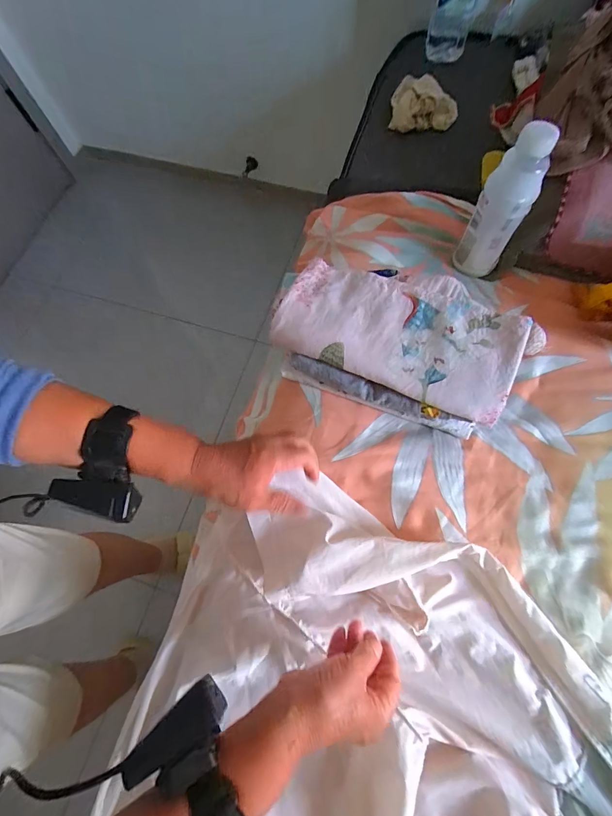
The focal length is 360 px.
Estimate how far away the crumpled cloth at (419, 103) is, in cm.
68.0
